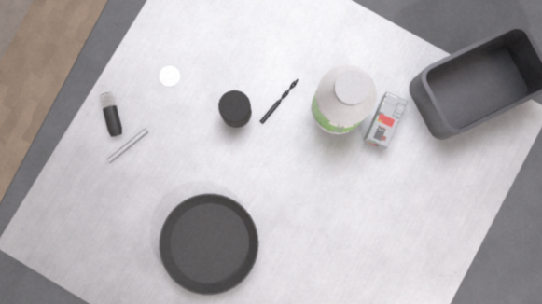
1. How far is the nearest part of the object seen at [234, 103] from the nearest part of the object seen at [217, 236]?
70 millimeters.
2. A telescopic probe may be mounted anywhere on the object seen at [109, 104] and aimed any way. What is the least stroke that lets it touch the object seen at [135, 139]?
10 millimeters.
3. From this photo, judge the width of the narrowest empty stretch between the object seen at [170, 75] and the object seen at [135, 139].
49 millimeters.
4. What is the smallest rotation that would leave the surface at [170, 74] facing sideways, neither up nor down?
90 deg.
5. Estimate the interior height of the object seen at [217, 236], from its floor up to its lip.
14 millimeters.
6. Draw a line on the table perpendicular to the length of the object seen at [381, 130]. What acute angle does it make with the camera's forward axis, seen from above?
65 deg.
